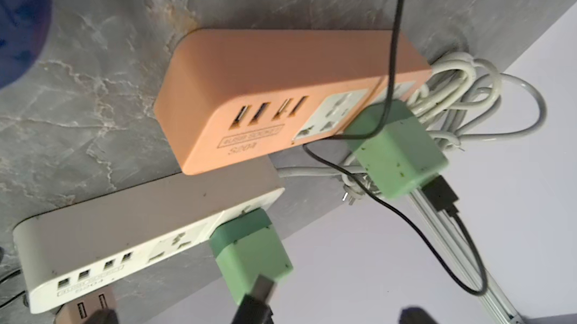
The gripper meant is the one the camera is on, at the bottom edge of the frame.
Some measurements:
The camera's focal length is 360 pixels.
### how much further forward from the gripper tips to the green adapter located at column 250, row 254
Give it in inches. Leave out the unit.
4.4

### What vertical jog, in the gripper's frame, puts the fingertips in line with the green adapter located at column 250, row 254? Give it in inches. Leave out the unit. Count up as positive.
-3.6

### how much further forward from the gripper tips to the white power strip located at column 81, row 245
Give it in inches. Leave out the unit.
2.8

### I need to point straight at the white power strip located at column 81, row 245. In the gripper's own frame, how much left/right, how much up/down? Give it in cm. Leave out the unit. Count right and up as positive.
(-8.2, -4.4)

